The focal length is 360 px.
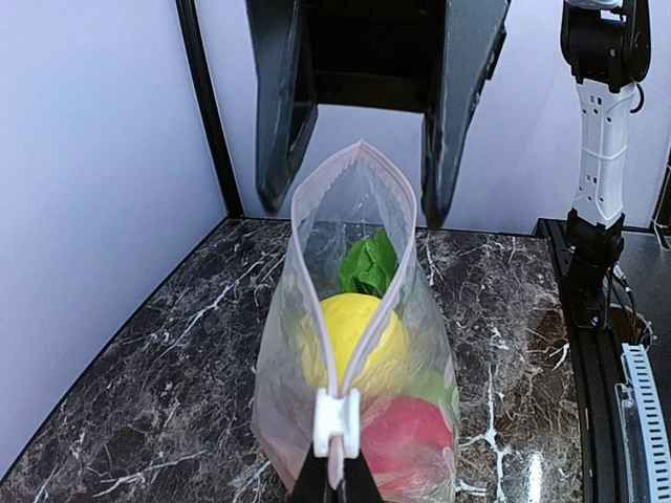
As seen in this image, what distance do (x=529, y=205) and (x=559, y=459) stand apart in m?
0.526

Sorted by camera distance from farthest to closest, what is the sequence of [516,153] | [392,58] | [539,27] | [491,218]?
[491,218], [516,153], [539,27], [392,58]

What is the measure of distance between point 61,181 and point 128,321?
0.937ft

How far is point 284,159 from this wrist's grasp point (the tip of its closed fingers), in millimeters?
81

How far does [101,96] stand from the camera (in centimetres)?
50.0

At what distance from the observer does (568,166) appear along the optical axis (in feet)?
1.935

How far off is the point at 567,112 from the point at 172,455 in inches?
32.88

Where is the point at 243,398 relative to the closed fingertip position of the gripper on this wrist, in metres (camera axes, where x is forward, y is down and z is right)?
(0.335, 0.132, -0.108)

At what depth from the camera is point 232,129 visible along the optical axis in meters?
0.790

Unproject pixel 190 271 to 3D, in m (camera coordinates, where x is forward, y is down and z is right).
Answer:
(0.681, 0.038, -0.271)

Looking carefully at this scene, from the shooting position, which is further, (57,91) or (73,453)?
(57,91)

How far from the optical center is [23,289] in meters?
0.402

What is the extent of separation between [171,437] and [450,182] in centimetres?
44.8

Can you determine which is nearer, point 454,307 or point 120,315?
point 454,307

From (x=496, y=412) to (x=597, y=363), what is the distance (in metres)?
0.167

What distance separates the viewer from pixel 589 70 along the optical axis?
0.906ft

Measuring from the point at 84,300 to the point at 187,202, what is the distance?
1.055ft

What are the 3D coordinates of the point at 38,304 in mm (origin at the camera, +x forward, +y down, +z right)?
(426, 79, -443)

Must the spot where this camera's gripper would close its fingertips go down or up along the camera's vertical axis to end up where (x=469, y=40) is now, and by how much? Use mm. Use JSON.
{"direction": "up", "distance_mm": 115}

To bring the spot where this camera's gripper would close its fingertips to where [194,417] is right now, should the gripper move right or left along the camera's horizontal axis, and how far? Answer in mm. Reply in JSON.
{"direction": "left", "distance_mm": 171}

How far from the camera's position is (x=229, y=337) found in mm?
521

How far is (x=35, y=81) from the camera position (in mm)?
373

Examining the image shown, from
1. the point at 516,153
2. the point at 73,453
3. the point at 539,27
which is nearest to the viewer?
the point at 73,453

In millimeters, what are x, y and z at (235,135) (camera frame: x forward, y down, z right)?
(796, -275, -214)

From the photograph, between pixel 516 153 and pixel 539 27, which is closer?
pixel 539 27

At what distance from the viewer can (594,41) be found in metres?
0.252

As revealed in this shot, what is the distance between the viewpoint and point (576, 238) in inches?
16.58
